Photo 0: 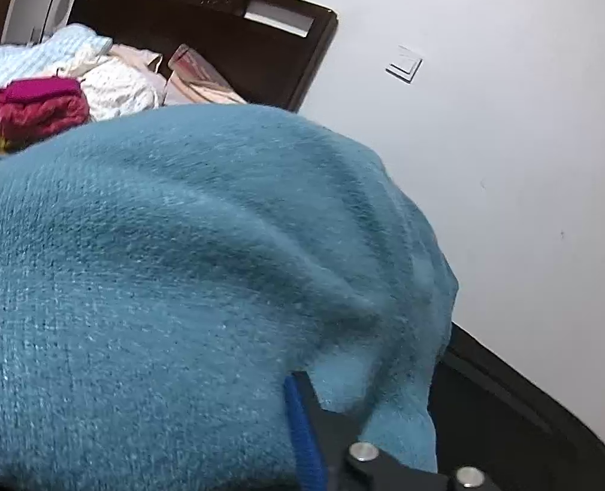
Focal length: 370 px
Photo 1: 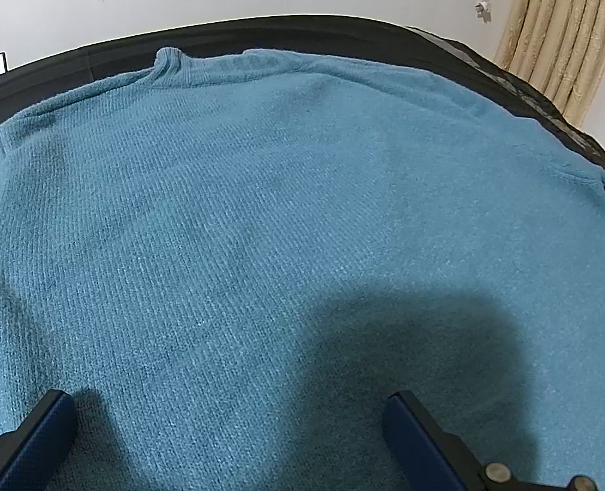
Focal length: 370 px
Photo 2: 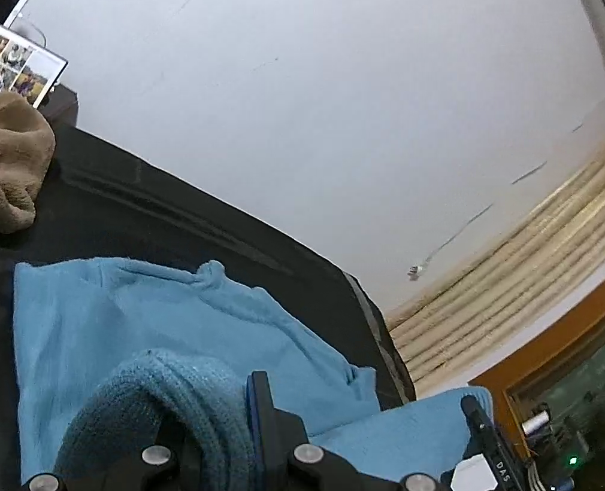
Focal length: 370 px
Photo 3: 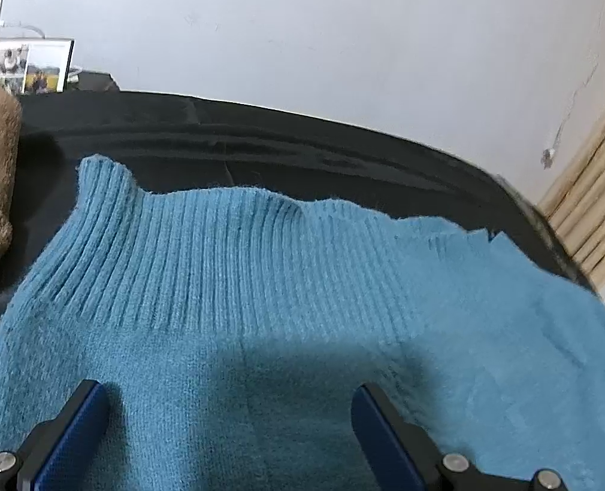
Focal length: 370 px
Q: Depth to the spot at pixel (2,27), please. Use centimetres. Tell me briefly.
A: Somewhere near 56.4 centimetres.
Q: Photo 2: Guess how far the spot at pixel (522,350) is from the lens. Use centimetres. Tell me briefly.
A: Close to 119.0 centimetres.
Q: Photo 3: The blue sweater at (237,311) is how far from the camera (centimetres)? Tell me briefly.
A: Somewhere near 13.8 centimetres.
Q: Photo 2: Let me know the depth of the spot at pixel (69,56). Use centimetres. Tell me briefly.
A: Approximately 75.4 centimetres.
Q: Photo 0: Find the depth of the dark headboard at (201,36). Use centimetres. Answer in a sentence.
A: Its depth is about 123.8 centimetres.
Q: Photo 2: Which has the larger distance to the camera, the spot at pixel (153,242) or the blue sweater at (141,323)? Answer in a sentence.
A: The more distant is the spot at pixel (153,242).
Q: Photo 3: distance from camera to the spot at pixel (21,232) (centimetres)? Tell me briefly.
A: Close to 14.5 centimetres.
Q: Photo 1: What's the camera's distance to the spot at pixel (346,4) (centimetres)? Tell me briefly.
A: About 86.6 centimetres.
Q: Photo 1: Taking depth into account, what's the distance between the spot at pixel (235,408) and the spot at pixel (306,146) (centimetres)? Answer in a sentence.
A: It's about 15.2 centimetres.
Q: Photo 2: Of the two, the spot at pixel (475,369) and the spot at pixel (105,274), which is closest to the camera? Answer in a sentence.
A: The spot at pixel (105,274) is in front.
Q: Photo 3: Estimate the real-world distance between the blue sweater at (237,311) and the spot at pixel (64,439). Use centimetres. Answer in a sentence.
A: It's about 8.2 centimetres.
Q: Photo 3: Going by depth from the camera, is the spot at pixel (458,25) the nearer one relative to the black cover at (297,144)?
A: no
